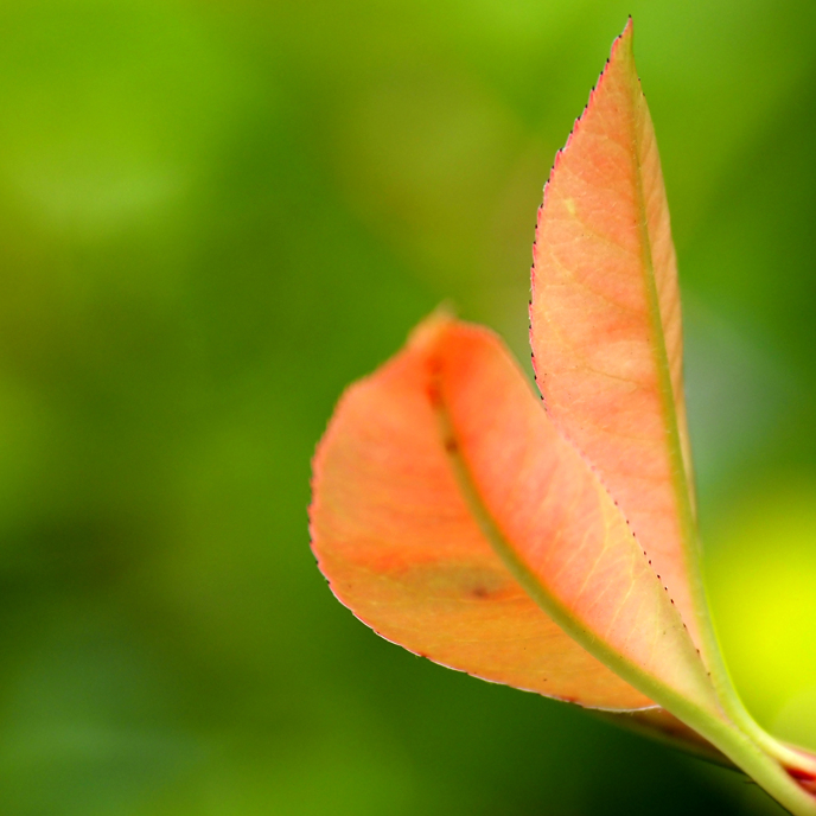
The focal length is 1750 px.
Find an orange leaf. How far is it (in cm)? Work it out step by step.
Location: (618, 324)
Edges: (623, 32), (696, 644)
Apparent span = √((696 − 623)² + (644 − 32)²) = 616 px
Physical span ≈ 3.8 cm
Distance = focal length × physical span ÷ apparent span = 1750 × 3.8 ÷ 616 = 10.8 cm
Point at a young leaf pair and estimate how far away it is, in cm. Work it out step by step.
Location: (554, 473)
Edges: (548, 692), (620, 36)
Apparent span = √((620 − 548)² + (692 − 36)²) = 660 px
Physical span ≈ 3.9 cm
Distance = focal length × physical span ÷ apparent span = 1750 × 3.9 ÷ 660 = 10.3 cm
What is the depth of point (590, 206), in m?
0.105
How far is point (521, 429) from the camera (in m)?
0.094
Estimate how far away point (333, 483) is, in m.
0.094
